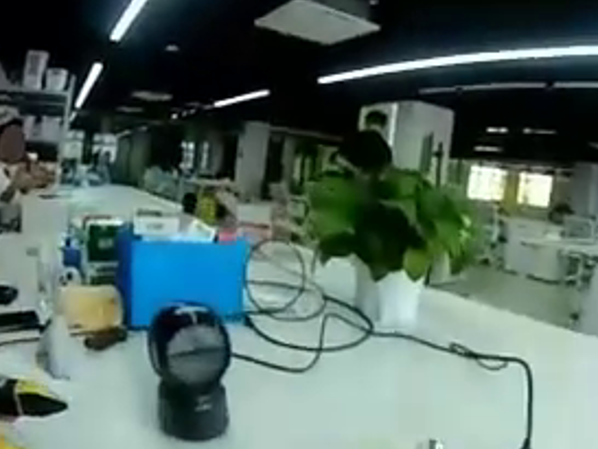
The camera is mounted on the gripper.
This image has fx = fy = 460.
Check the photo: how much farther is point <581, 191> than the blue box at <185, 279> (centimetres)? A rough figure will do.
Roughly 337 centimeters

Check the photo: how much farther is point <423, 33> than the green potted plant at <380, 228> (centimetres)? A rough figure will do.
Roughly 328 centimeters

Check the photo: how much farther is point <325, 5> than the round black scanner at <191, 369> (centimetres)? A rough figure will do.
Roughly 320 centimeters

